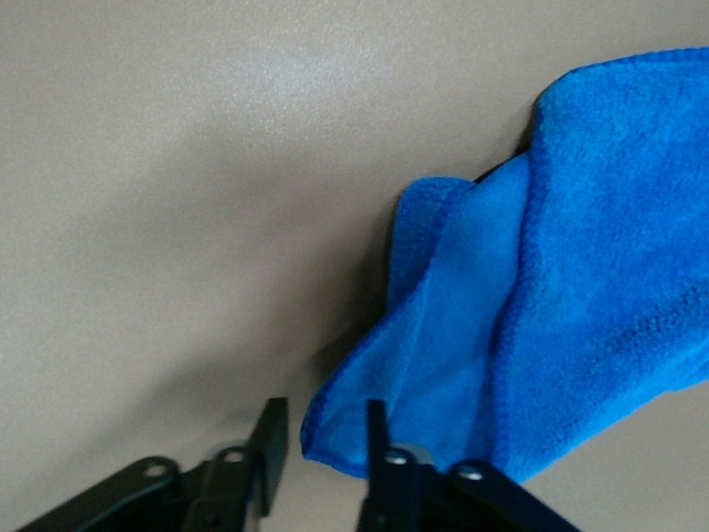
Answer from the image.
How far does the camera sit from pixel (95, 165), in centimetres? Answer: roughly 14.5 cm
How far does the camera sit from pixel (428, 70), in centimetres? Answer: roughly 14.7 cm
How far is pixel (172, 336) to pixel (95, 165), in centimetres? Answer: roughly 6.6 cm
What's the range from the camera to pixel (460, 300), in centimetres? Answer: roughly 16.1 cm
camera to pixel (172, 336) distance pls
Measure in centimetres. Answer: roughly 16.1 cm
Could you check if pixel (442, 307) is closer to the camera than 20 cm? Answer: yes
